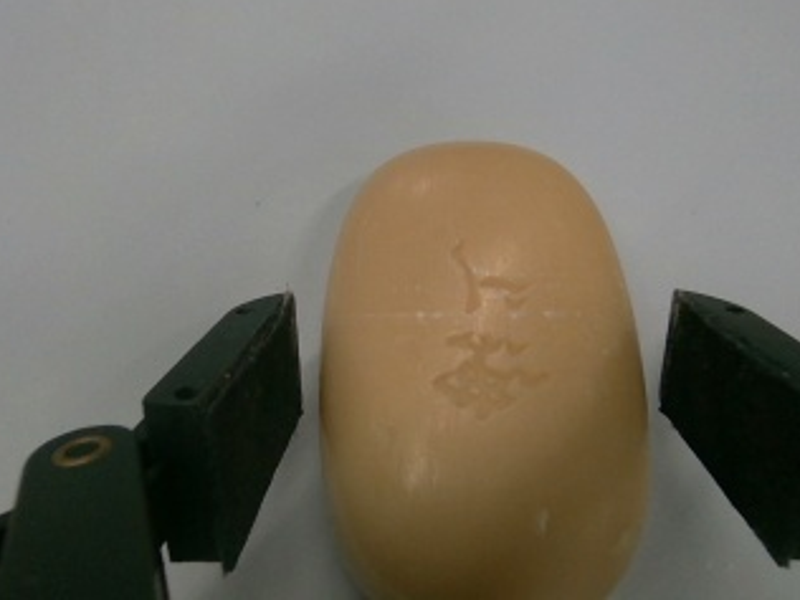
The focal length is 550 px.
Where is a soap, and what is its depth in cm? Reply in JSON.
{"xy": [487, 446], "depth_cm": 8.8}
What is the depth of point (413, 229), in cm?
10.4
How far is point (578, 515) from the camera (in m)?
0.085
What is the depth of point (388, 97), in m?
0.145
